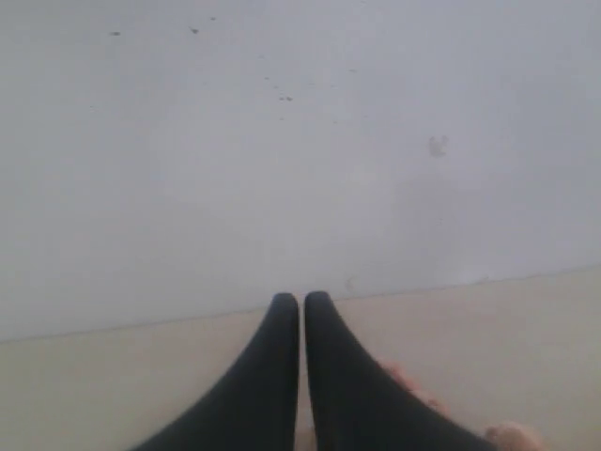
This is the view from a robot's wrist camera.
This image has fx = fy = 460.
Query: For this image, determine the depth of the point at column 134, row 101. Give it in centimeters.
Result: The depth of the point at column 134, row 101 is 59.7 cm.
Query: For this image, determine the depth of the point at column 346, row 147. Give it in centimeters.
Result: The point at column 346, row 147 appears at a camera distance of 65.7 cm.
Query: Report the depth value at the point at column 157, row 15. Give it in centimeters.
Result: Seen from the camera, the point at column 157, row 15 lies at a depth of 57.2 cm.
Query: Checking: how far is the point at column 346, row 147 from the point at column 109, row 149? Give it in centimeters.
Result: Straight-line distance, the point at column 346, row 147 to the point at column 109, row 149: 31.9 cm.
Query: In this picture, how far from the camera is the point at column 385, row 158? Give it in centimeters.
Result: The distance between the camera and the point at column 385, row 158 comes out to 67.2 cm.
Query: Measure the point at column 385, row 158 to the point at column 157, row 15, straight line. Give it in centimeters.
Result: The Euclidean distance from the point at column 385, row 158 to the point at column 157, row 15 measures 35.6 cm.
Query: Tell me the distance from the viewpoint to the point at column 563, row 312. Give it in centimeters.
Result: Along the camera's viewing axis, the point at column 563, row 312 is 67.0 cm out.
